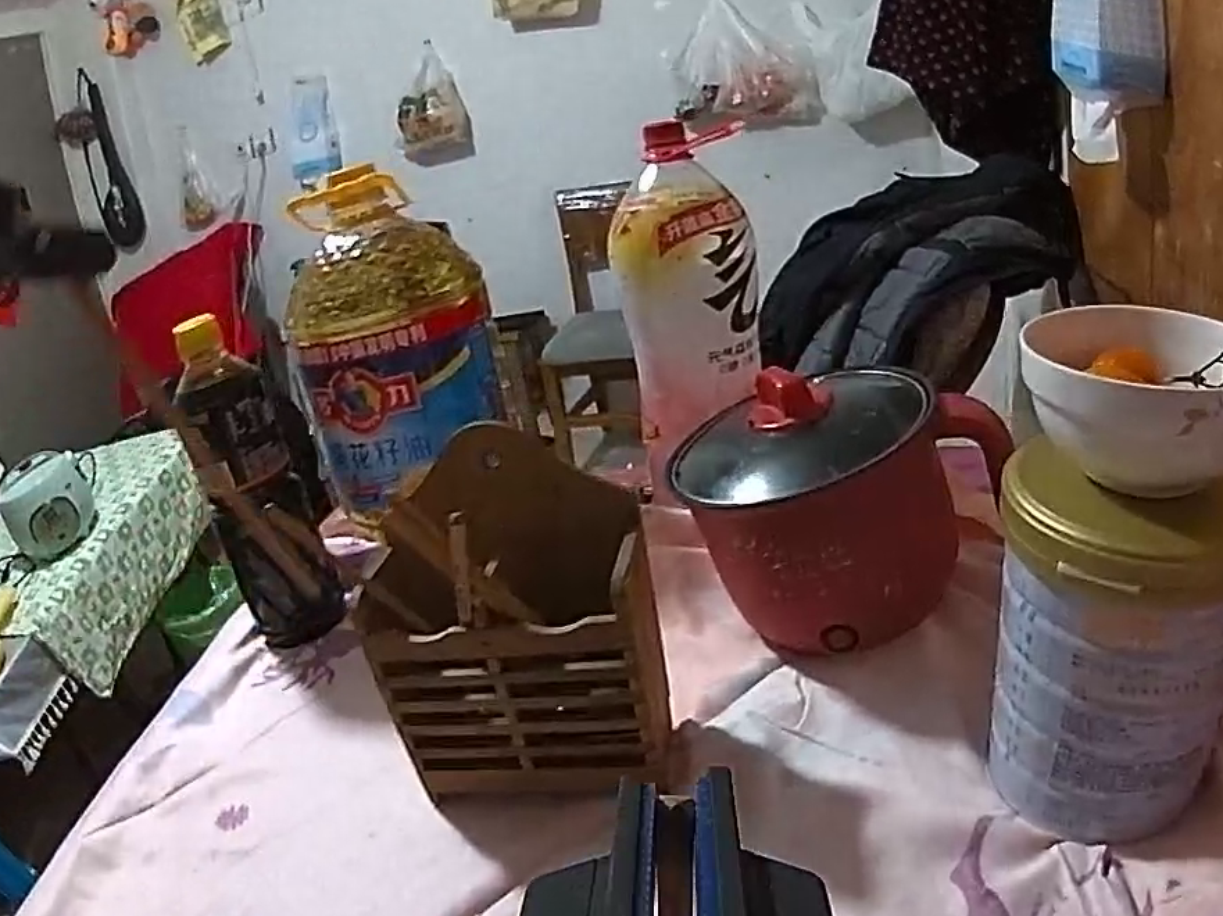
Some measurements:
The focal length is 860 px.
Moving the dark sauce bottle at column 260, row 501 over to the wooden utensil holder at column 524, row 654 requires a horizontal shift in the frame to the right.
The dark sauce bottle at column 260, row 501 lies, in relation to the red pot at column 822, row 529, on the left side of it in the image.
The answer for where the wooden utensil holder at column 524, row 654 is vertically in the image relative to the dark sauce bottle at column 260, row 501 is down.
